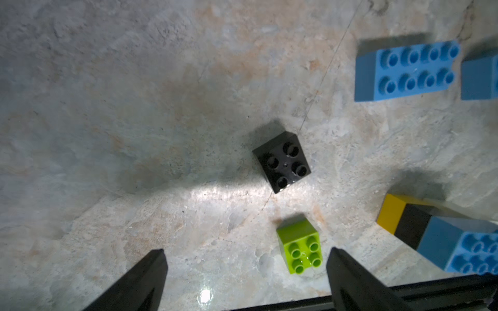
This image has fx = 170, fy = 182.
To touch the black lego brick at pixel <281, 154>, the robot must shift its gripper twenty-five millimetres to the right, thirty-four millimetres up and forty-nine millimetres forward.
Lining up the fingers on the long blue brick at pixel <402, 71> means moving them one hundred eleven millimetres to the right and eighty-four millimetres up.
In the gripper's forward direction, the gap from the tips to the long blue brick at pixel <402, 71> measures seventy-four millimetres.
